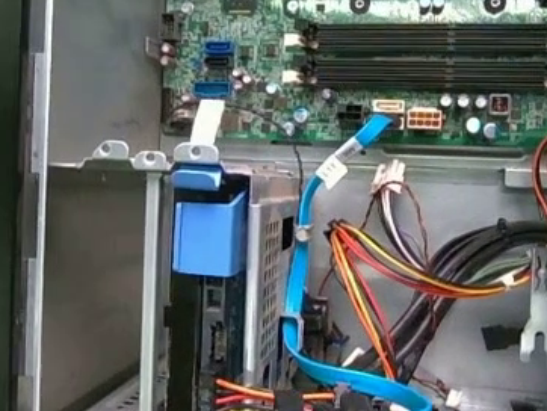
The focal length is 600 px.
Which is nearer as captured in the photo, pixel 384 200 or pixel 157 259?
pixel 157 259

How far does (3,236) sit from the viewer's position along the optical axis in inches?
8.65

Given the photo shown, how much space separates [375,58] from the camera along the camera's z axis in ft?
1.105

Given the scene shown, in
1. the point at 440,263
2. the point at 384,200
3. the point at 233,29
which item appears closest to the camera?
the point at 440,263

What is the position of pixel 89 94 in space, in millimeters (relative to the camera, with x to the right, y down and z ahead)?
(-92, -56, 299)

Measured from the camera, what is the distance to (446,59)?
1.069ft

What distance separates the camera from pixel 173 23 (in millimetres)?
359

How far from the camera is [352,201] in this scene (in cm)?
35.5

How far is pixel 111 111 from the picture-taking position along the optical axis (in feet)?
1.050

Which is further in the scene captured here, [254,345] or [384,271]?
[384,271]

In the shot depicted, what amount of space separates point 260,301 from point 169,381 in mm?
46

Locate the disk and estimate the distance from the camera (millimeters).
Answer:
(204, 322), 226 millimeters

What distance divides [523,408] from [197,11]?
30.2 cm

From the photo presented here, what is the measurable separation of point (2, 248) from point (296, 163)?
0.184m

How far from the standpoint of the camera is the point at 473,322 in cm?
34.9

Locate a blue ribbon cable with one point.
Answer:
(302, 254)

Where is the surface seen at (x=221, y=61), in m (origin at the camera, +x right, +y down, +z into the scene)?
(-0.031, -0.085, 0.351)

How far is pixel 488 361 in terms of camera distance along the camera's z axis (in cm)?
34.9

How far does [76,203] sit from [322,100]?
0.149 meters
